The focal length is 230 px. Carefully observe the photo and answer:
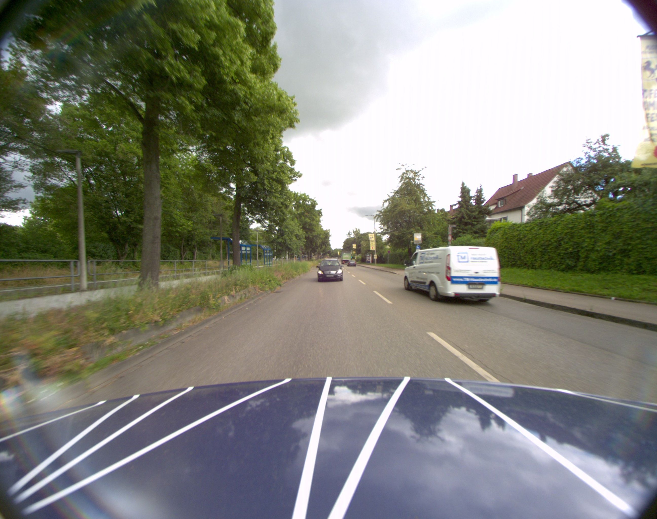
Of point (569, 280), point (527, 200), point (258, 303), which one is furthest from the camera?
point (527, 200)

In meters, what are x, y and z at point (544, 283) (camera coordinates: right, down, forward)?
(10.02, 1.02, 10.77)

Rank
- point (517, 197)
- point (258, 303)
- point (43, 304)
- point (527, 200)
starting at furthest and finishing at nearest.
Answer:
point (517, 197)
point (527, 200)
point (258, 303)
point (43, 304)

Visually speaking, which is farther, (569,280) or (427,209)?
(427,209)

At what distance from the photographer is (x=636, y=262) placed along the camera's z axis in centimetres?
867

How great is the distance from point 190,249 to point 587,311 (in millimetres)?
42176

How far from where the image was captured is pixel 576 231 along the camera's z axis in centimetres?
1089

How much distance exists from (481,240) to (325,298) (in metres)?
21.2

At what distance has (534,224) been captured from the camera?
1345 cm

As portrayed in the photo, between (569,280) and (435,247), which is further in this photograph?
(435,247)

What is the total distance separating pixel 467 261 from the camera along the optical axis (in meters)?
6.53

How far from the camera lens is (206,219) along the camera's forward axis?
33568mm

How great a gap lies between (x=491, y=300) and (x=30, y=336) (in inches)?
357

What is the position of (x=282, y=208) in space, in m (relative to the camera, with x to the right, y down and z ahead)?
(-3.18, -3.62, 15.51)

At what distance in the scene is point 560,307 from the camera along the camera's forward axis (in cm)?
728

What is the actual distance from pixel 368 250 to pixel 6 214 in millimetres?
52792

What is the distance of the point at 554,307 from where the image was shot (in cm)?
719

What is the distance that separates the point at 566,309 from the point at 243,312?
33.3 feet

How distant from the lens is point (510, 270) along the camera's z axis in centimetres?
643

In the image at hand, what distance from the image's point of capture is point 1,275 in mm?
13480

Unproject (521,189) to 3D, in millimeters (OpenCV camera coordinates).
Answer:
(25248, -9481, 30336)

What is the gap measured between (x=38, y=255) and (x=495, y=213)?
149 ft

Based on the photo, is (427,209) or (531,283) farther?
(427,209)
